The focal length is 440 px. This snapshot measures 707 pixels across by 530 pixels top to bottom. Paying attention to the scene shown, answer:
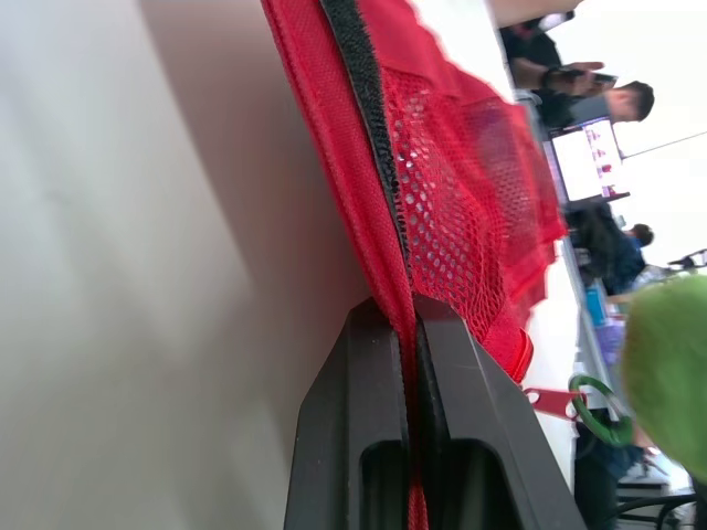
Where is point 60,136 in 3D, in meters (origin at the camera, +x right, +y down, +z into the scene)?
(-0.050, -0.022, 0.072)

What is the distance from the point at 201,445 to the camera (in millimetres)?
75

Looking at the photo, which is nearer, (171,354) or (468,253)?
(171,354)

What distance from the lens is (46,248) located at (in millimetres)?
66

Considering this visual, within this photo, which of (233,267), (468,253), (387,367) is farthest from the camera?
(468,253)

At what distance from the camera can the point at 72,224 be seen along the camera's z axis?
0.070 meters

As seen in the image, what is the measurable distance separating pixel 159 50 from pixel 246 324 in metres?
0.062

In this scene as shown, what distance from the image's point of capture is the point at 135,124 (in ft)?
0.273

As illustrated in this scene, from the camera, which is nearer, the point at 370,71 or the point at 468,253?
the point at 370,71

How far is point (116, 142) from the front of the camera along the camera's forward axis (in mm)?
79

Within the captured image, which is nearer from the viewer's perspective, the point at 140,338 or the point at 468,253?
the point at 140,338

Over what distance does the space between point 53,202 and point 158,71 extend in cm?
3.9

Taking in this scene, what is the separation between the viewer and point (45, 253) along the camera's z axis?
66 mm

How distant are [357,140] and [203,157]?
1.42 inches

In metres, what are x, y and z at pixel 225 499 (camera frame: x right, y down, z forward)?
(-0.023, 0.041, 0.075)

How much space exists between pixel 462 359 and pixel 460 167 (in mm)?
120

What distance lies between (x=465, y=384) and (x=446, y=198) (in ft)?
0.279

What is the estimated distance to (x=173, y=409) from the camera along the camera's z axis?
0.241 ft

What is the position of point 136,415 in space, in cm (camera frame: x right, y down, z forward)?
(-3.6, 2.4, 7.0)

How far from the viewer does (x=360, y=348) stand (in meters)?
0.068

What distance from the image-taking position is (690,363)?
0.118 m

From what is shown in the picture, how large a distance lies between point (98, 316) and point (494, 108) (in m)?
0.209

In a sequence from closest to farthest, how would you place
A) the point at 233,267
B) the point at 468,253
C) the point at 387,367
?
the point at 387,367, the point at 233,267, the point at 468,253
